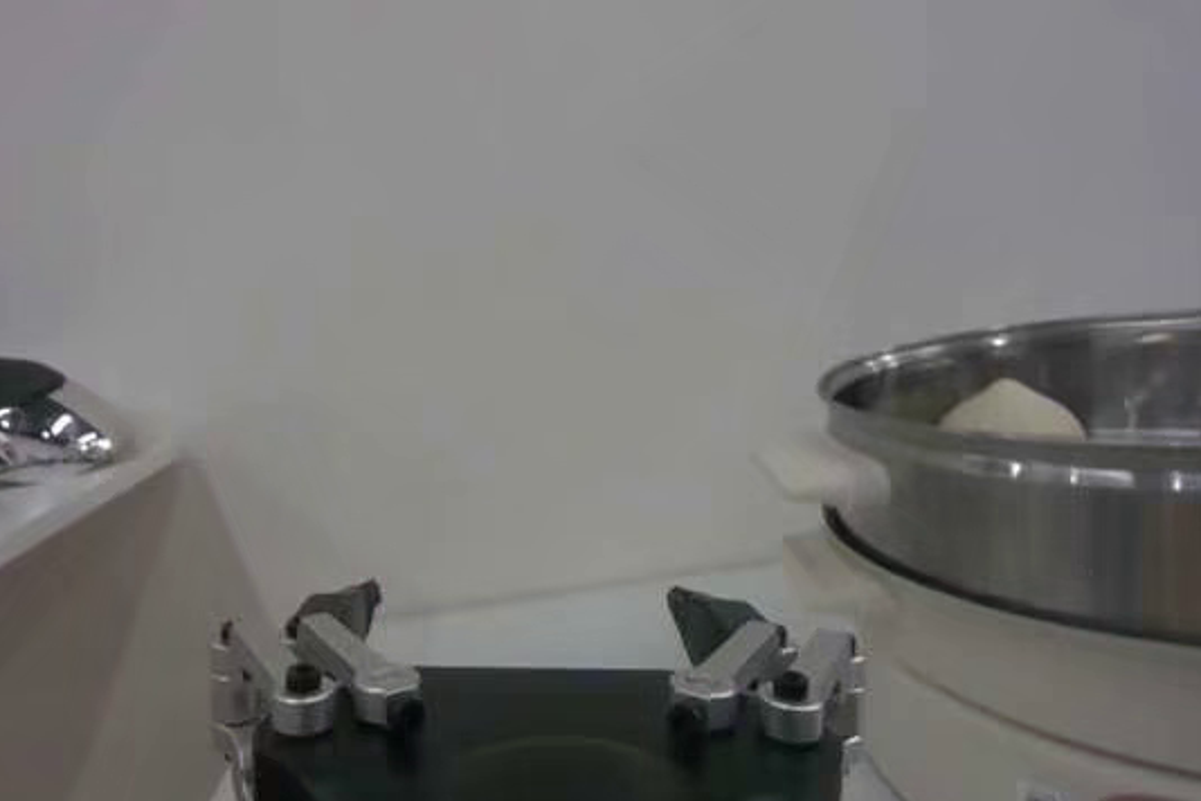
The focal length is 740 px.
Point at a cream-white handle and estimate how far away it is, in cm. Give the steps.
Location: (822, 473)
Opposite edges: (756, 457), (886, 480)
Size in the image = √((886 − 756)² + (480 − 457)²) = 132 px
Physical size ≈ 6.5 cm
Depth = focal length × physical size ÷ size in the image = 740 × 6.5 ÷ 132 = 36.4 cm
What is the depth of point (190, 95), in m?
0.630
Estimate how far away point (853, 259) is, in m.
0.652
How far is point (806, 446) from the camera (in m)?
0.393
